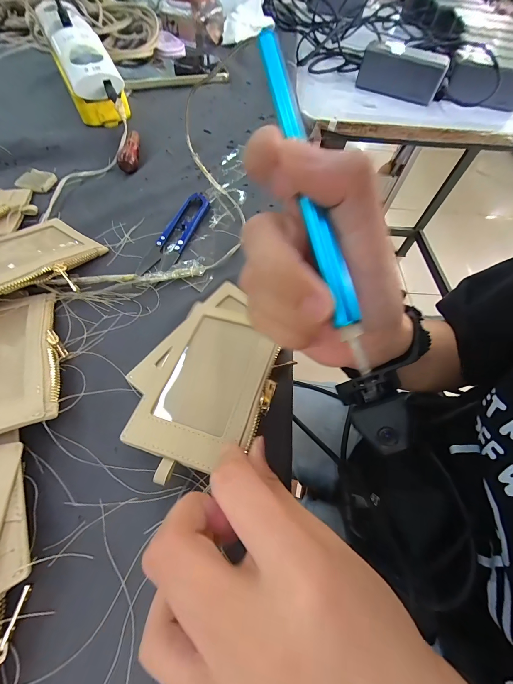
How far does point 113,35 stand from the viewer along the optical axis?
0.439 m

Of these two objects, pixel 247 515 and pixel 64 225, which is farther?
pixel 64 225

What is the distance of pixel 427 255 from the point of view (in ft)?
4.155

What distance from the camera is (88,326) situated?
0.692 ft

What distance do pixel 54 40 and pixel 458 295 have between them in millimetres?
546

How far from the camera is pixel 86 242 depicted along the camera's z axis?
24.9 cm

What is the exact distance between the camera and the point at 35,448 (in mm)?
170

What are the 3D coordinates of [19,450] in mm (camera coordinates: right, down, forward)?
(-136, 62, 159)

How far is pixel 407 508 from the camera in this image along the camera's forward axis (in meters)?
0.260

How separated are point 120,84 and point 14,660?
482 mm

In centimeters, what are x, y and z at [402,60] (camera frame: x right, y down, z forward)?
(21.7, -41.7, 41.1)

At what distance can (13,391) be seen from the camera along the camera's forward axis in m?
0.167

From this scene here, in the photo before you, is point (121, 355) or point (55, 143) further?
point (55, 143)

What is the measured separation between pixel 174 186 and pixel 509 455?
38.1 centimetres

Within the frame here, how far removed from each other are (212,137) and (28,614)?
1.440ft

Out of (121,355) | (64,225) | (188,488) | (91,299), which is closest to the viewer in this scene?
(188,488)

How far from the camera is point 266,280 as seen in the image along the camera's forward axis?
10.2 centimetres

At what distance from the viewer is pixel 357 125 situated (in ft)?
1.379

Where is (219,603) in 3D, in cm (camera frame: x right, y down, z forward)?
(-1.2, 8.3, 8.8)

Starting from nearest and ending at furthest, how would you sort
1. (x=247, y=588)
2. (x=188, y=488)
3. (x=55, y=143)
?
(x=247, y=588) → (x=188, y=488) → (x=55, y=143)

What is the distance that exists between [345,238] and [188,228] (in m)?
0.197

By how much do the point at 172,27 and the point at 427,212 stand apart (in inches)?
45.49

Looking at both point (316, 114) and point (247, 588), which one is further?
point (316, 114)
